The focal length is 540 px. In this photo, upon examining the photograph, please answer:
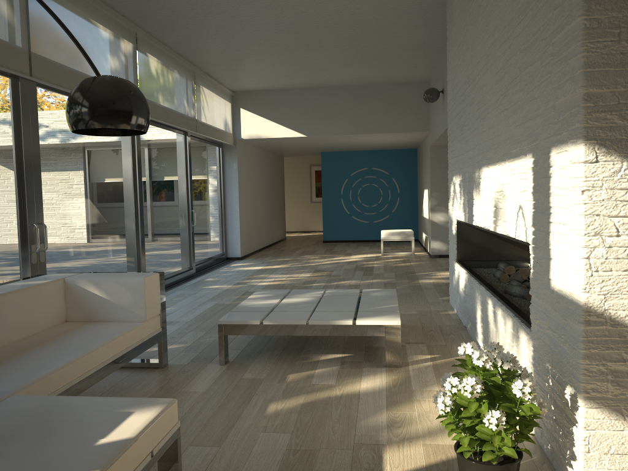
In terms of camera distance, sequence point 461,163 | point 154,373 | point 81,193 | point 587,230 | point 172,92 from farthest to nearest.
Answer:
point 172,92
point 81,193
point 461,163
point 154,373
point 587,230

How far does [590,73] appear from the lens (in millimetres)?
1826

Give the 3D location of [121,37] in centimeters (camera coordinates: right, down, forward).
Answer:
(-200, -198, 563)

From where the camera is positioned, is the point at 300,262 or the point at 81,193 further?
the point at 300,262

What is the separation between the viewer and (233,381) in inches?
132

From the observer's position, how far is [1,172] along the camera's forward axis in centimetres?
392

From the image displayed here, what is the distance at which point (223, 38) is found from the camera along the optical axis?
6.56 m

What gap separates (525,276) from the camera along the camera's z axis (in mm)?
3758

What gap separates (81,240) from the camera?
495 centimetres

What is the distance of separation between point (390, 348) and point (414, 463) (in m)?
1.29

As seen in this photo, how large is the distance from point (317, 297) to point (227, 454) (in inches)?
83.8

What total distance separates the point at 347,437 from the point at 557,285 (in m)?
1.17

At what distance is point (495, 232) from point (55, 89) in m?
3.71

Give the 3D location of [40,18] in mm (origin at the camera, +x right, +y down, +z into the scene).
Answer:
(-2160, -1660, 4290)

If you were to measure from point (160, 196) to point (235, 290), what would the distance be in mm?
1557

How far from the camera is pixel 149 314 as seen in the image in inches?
135

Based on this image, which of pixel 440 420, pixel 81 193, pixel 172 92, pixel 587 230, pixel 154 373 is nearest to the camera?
pixel 587 230

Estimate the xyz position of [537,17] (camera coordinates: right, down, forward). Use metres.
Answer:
(0.95, -0.90, 2.32)

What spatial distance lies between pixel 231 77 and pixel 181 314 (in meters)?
4.64

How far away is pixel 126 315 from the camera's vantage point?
3.39 meters

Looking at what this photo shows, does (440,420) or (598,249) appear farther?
(440,420)

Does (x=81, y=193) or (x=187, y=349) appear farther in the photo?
(x=81, y=193)

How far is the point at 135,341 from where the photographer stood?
325cm
